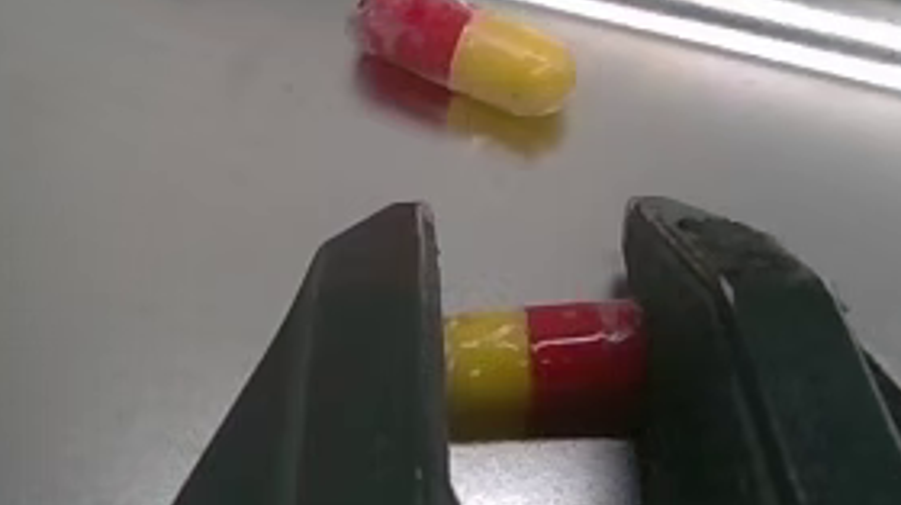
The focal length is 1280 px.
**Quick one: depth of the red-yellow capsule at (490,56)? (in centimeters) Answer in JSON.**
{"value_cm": 11.2}

